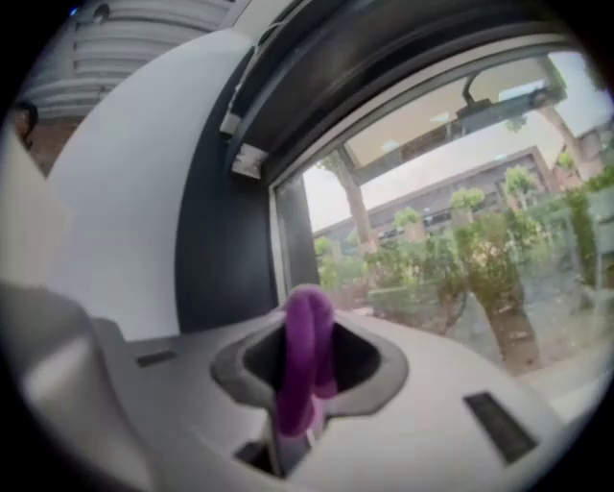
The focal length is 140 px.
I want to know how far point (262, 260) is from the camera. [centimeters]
16.8 cm

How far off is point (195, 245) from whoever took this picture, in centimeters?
11.9 cm

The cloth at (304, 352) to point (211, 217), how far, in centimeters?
15.0 cm

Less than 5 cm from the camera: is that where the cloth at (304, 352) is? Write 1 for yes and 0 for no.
0

